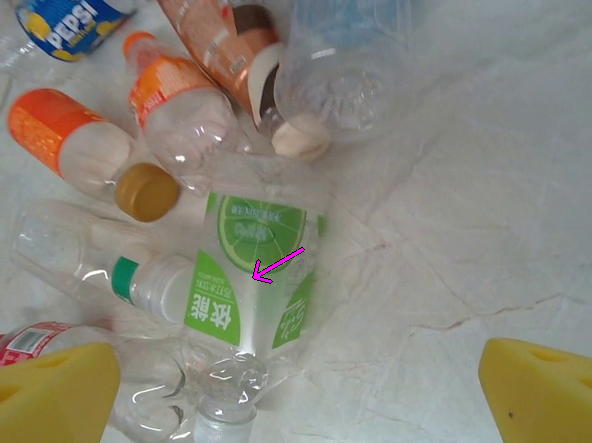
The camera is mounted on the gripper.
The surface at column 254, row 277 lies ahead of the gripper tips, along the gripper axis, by 0.08 m.
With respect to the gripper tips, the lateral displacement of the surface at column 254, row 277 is 0.02 m to the left.
